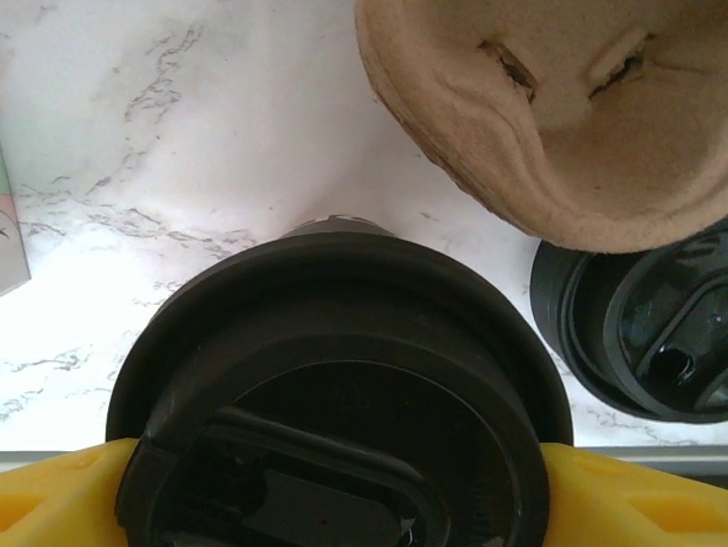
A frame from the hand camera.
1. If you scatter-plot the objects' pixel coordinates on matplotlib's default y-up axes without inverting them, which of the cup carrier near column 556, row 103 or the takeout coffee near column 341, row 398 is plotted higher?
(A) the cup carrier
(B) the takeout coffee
(B)
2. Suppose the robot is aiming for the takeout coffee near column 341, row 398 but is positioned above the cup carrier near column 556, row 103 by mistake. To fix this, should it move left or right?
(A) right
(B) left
(B)
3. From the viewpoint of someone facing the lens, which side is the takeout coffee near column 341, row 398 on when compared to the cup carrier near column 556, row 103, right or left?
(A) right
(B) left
(A)
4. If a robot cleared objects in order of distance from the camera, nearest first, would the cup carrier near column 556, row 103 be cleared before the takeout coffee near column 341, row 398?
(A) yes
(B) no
(B)
